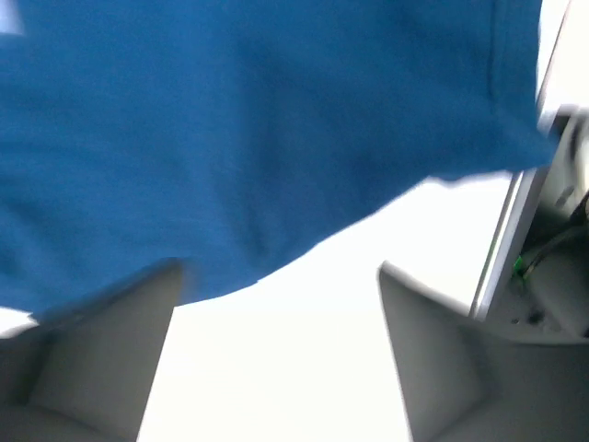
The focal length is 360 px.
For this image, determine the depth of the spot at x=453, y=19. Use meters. Depth: 0.161 meters.
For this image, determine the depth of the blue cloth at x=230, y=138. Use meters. Depth: 0.186 meters.
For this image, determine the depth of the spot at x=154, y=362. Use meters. Depth: 0.125 meters.
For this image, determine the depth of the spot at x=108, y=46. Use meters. Depth: 0.163 meters.
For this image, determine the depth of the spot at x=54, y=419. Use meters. Depth: 0.073 meters.
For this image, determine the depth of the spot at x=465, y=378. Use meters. Depth: 0.076 meters.
